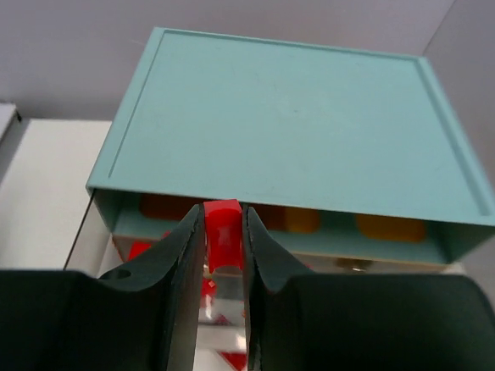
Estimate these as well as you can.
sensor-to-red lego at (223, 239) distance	14.2cm.
